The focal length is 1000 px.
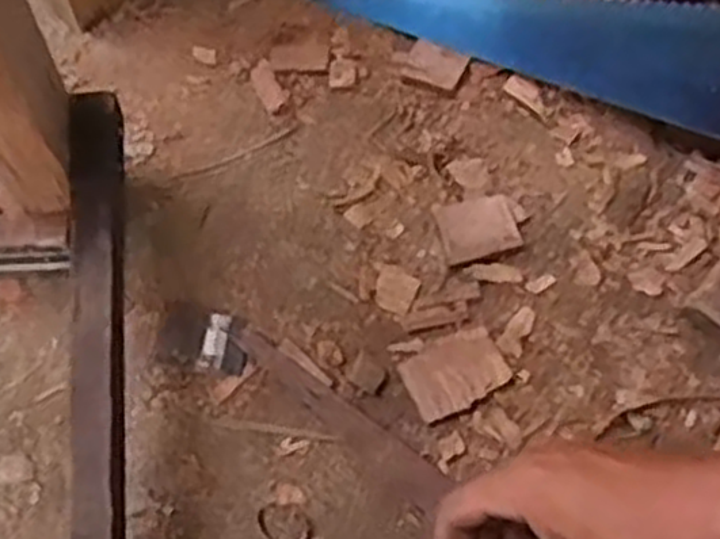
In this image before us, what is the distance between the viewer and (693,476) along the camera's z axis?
406mm

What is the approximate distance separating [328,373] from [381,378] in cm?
3.1

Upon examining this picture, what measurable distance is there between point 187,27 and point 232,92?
6.0 centimetres

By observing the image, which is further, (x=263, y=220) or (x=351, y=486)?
(x=263, y=220)

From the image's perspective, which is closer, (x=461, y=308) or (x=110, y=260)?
(x=110, y=260)

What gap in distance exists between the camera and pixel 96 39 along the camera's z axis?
66.0 centimetres

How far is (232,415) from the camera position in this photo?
57.7 centimetres

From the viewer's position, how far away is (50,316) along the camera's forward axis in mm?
599

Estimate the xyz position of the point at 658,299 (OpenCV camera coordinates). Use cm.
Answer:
(18.1, 1.9, 60.8)

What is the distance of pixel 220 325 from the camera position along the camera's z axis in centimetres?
59.2

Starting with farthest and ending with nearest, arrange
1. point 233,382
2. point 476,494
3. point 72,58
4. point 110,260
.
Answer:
point 72,58 > point 233,382 > point 110,260 > point 476,494

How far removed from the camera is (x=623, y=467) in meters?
0.420

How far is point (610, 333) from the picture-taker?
594 mm

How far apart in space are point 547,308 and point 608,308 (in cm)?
3.8

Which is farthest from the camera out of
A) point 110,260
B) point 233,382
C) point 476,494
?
point 233,382

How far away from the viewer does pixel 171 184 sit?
62.6 centimetres

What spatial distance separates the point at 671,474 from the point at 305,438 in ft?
0.739

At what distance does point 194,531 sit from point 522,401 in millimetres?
198

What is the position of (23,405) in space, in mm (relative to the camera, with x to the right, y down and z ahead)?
(-194, 79, 581)

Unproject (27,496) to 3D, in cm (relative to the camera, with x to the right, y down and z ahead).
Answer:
(-18.5, 12.6, 56.1)

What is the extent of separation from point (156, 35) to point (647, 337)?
36.9 cm

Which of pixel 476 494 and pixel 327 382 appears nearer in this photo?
pixel 476 494

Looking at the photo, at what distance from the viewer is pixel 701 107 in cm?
59.9
